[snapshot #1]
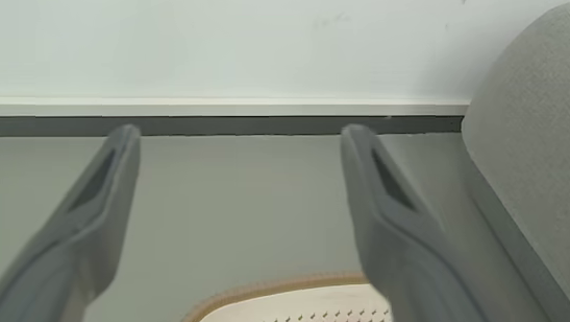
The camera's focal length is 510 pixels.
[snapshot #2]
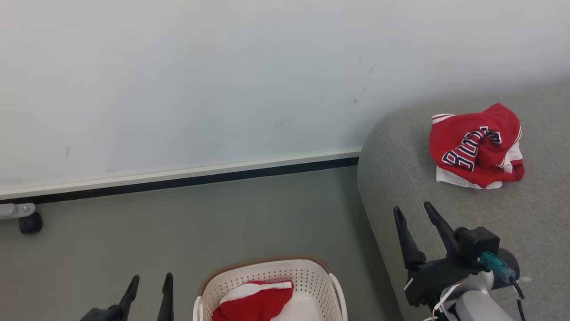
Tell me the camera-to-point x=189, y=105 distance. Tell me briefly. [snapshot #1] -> Point x=189, y=105 is at a depth of 72.8 cm.
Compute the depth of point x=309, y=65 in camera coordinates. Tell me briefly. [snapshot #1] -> The distance from the camera to point x=309, y=65 is 74.2 cm.
